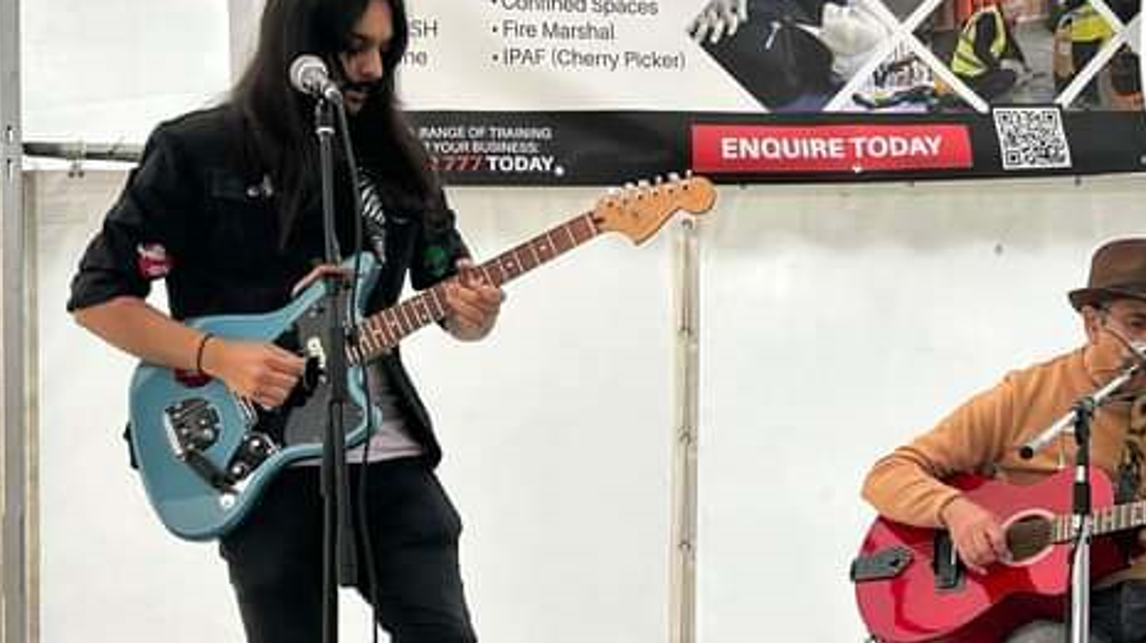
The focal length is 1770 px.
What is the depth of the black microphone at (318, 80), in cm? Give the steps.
Edge pixels: (289, 80), (336, 81)
Real size across the view ≈ 5.9 cm
Size in pixels = √((336 - 289)² + (81 - 80)²) = 47 px
Depth = focal length × real size / size in pixels = 1770 × 5.9 / 47 = 222.2 cm
